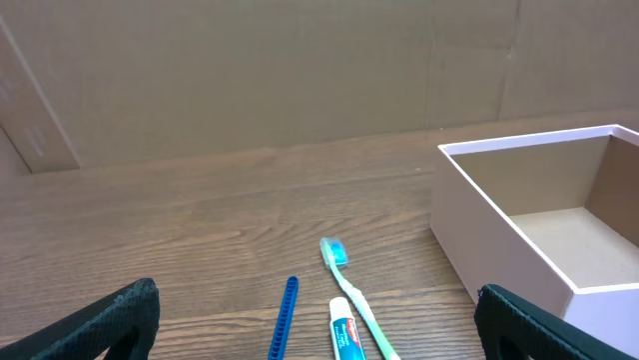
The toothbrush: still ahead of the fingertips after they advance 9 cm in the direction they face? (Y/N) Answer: Y
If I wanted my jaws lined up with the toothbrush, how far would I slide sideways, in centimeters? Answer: right 1.4 cm
